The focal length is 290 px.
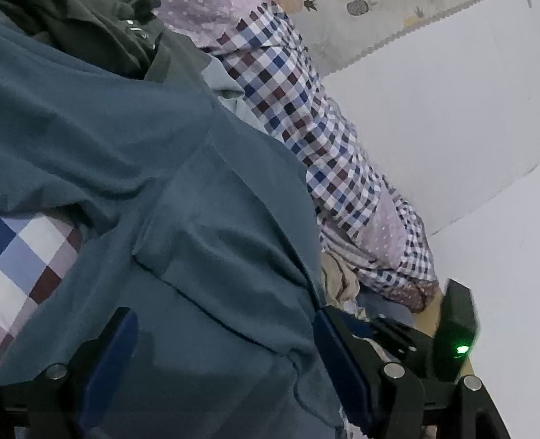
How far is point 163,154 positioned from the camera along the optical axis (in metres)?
0.208

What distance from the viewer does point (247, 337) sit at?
193mm

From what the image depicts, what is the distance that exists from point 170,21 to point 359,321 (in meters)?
0.597

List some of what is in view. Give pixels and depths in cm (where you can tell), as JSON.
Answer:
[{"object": "white wall", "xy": [469, 133]}, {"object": "teal garment", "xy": [48, 114], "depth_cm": 13.6}, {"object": "crumpled dark olive garment", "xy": [72, 4], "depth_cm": 15.9}]

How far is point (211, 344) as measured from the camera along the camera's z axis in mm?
172

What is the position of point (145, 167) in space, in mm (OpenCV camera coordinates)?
(-88, -39, 196)

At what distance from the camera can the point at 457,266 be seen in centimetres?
133.3

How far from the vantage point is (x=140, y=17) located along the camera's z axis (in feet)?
1.112

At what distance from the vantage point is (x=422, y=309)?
3.912ft

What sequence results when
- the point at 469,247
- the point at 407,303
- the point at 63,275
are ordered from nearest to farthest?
the point at 63,275
the point at 407,303
the point at 469,247

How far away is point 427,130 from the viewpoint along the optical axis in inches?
46.78

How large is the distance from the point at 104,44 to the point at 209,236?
0.707 feet

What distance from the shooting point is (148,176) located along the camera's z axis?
0.633ft

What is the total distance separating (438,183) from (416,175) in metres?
0.162

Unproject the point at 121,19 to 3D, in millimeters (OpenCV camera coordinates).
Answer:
(-183, -274, 288)

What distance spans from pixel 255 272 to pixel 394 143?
1227mm

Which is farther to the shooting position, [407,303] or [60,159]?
[407,303]

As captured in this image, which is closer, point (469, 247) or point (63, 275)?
point (63, 275)
